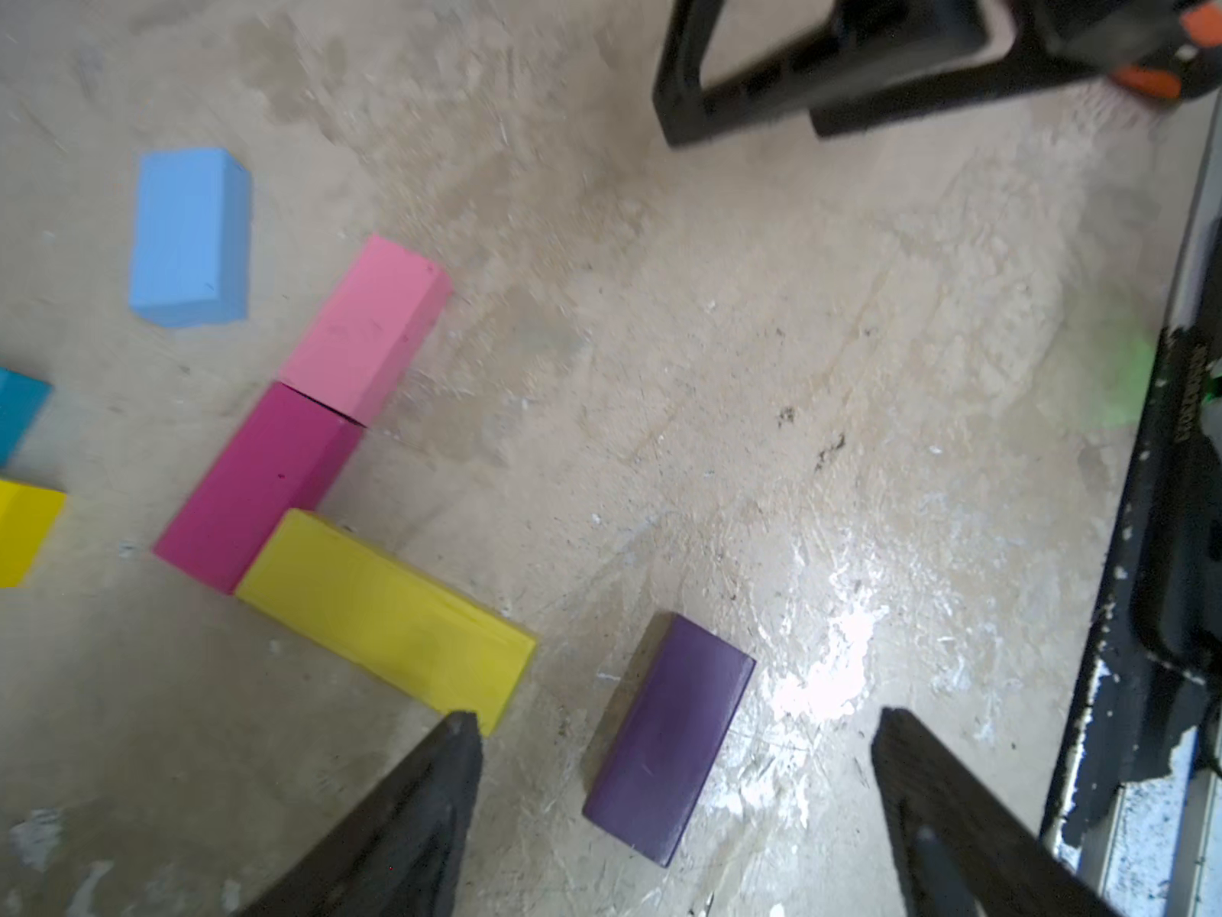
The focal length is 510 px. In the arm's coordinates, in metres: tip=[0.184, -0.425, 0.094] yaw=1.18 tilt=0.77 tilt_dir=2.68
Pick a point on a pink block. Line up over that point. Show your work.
Pink block: at (367, 328)
Going straight down, the gripper lands at: (673, 692)
Gap right in the picture: about -0.107 m
Gap up in the picture: about 0.113 m
Picture right, in the arm's axes = (cos(yaw), sin(yaw)) = (cos(1.18), sin(1.18)) = (0.381, 0.925)
Picture up, in the arm's axes = (-sin(yaw), cos(yaw)) = (-0.925, 0.381)
Move = gap right * picture right + gap up * picture up = -0.107 * (0.381, 0.925) + 0.113 * (-0.925, 0.381) = (-0.145, -0.056) m
Goal = tip + move = (0.184, -0.425) + (-0.145, -0.056) = (0.039, -0.481) m
Length of the move = sqrt((-0.145)^2 + (-0.056)^2) = 0.155 m
Already lined up (within 0.02 m)? 0.155 >= 0.02, so no
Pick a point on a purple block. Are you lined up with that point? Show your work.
Purple block: at (667, 747)
Going straight down, the gripper lands at: (673, 692)
Gap right in the picture: about -0.002 m
Gap up in the picture: about -0.014 m
Picture right, in the arm's axes = (cos(yaw), sin(yaw)) = (cos(1.18), sin(1.18)) = (0.381, 0.925)
Picture up, in the arm's axes = (-sin(yaw), cos(yaw)) = (-0.925, 0.381)
Move = gap right * picture right + gap up * picture up = -0.002 * (0.381, 0.925) + (-0.014) * (-0.925, 0.381) = (0.012, -0.007) m
Goal = tip + move = (0.184, -0.425) + (0.012, -0.007) = (0.196, -0.432) m
Length of the move = sqrt(0.012^2 + (-0.007)^2) = 0.014 m
Lined up (within 0.02 m)? 0.014 < 0.02, so yes
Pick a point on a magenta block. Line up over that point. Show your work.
Magenta block: at (260, 484)
Going straight down, the gripper lands at: (673, 692)
Gap right in the picture: about -0.133 m
Gap up in the picture: about 0.060 m
Picture right, in the arm's axes = (cos(yaw), sin(yaw)) = (cos(1.18), sin(1.18)) = (0.381, 0.925)
Picture up, in the arm's axes = (-sin(yaw), cos(yaw)) = (-0.925, 0.381)
Move = gap right * picture right + gap up * picture up = -0.133 * (0.381, 0.925) + 0.060 * (-0.925, 0.381) = (-0.106, -0.100) m
Goal = tip + move = (0.184, -0.425) + (-0.106, -0.100) = (0.078, -0.525) m
Length of the move = sqrt((-0.106)^2 + (-0.100)^2) = 0.146 m
Already lined up (within 0.02 m)? 0.146 >= 0.02, so no
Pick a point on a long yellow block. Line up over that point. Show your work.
Long yellow block: at (386, 610)
Going straight down, the gripper lands at: (673, 692)
Gap right in the picture: about -0.090 m
Gap up in the picture: about 0.024 m
Picture right, in the arm's axes = (cos(yaw), sin(yaw)) = (cos(1.18), sin(1.18)) = (0.381, 0.925)
Picture up, in the arm's axes = (-sin(yaw), cos(yaw)) = (-0.925, 0.381)
Move = gap right * picture right + gap up * picture up = -0.090 * (0.381, 0.925) + 0.024 * (-0.925, 0.381) = (-0.056, -0.074) m
Goal = tip + move = (0.184, -0.425) + (-0.056, -0.074) = (0.128, -0.499) m
Length of the move = sqrt((-0.056)^2 + (-0.074)^2) = 0.093 m
Already lined up (within 0.02 m)? 0.093 >= 0.02, so no
